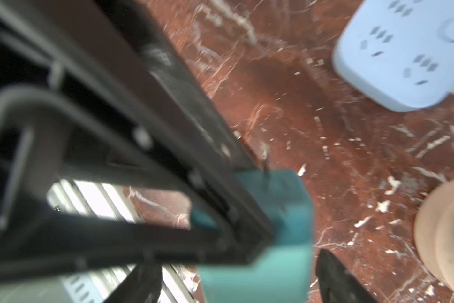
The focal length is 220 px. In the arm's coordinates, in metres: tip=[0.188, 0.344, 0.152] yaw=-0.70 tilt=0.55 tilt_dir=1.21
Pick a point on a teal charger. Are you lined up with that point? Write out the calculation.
Teal charger: at (267, 285)
Going straight down, the gripper lands at: (234, 260)
Offset right in the picture: about 0.015 m
Offset up in the picture: about 0.002 m
Picture right, in the arm's axes = (cos(yaw), sin(yaw)) = (cos(-0.70), sin(-0.70)) = (0.765, -0.644)
Picture up, in the arm's axes = (-sin(yaw), cos(yaw)) = (0.644, 0.765)
Move = offset right * picture right + offset up * picture up = 0.015 * (0.765, -0.644) + 0.002 * (0.644, 0.765) = (0.013, -0.008) m
Goal = tip + move = (0.188, 0.344) + (0.013, -0.008) = (0.201, 0.336) m
Length of the move = sqrt(0.013^2 + (-0.008)^2) = 0.015 m
Lined up (within 0.02 m)? 0.015 < 0.02, so yes
